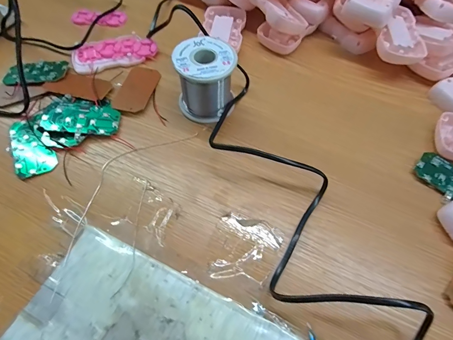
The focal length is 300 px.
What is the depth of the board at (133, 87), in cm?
35.1
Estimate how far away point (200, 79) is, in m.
0.289
